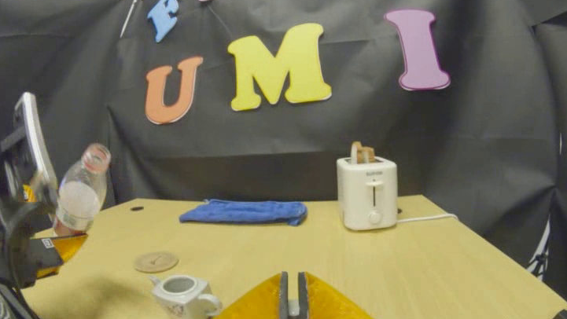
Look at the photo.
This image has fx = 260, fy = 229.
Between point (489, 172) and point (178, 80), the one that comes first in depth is point (489, 172).
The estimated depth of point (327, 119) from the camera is 74.0 cm.
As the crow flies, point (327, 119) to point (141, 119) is 84.0 cm.
